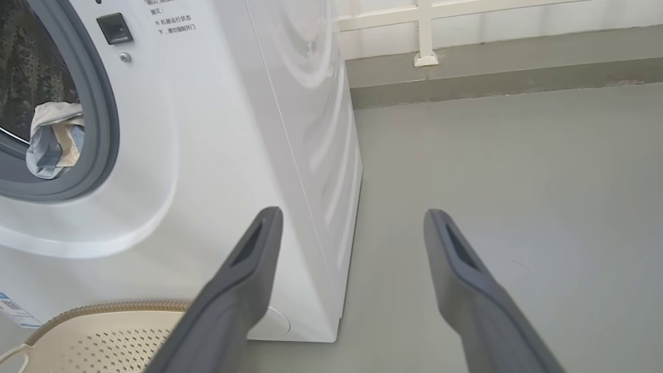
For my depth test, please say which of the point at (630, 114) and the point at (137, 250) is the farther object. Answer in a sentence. Between the point at (137, 250) and the point at (630, 114), the one that lies farther from the camera is the point at (630, 114).
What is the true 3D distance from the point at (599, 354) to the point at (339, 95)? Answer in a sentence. The actual distance between the point at (599, 354) and the point at (339, 95) is close to 45.2 cm.
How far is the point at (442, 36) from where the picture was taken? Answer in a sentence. The camera is separated from the point at (442, 36) by 92.2 cm.
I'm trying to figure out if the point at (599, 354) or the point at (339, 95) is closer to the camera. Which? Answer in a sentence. Comparing the point at (599, 354) and the point at (339, 95), the smaller distance from the camera belongs to the point at (599, 354).
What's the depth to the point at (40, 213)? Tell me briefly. The depth of the point at (40, 213) is 42.3 cm.
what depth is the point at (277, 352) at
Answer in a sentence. The point at (277, 352) appears at a camera distance of 49.1 cm.
